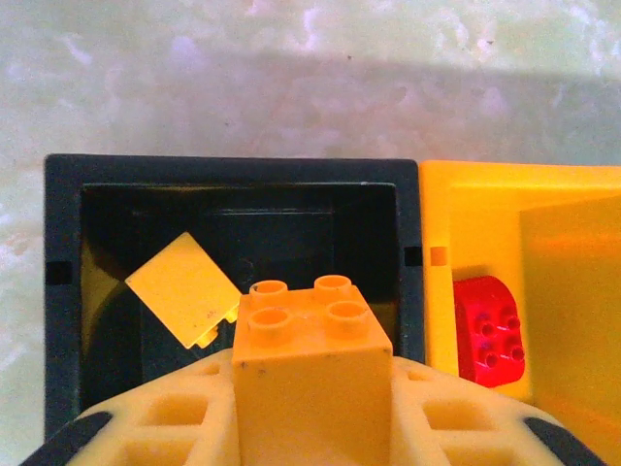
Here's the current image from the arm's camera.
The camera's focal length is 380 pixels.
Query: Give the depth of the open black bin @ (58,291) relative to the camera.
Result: 10.9 cm.
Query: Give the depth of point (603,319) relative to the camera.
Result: 18.5 cm.
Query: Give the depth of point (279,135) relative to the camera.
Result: 20.6 cm.
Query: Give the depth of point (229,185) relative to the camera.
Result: 12.3 cm.
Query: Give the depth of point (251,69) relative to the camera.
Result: 20.4 cm.
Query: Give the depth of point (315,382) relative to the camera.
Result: 7.2 cm.
